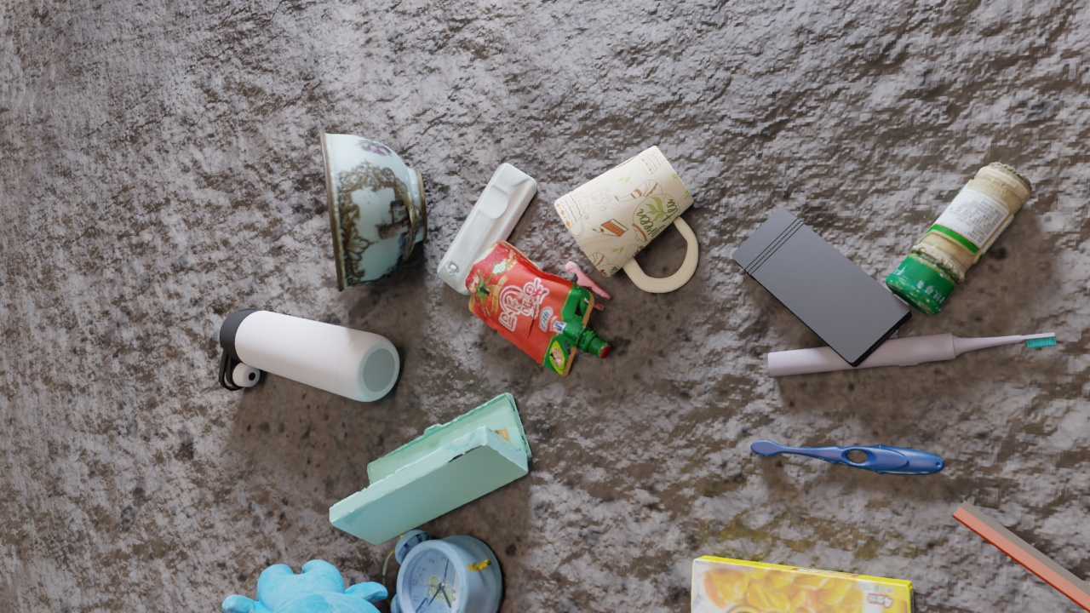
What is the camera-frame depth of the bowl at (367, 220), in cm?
78.5
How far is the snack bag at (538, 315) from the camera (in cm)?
71.2
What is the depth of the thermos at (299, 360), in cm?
83.4
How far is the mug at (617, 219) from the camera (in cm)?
66.6
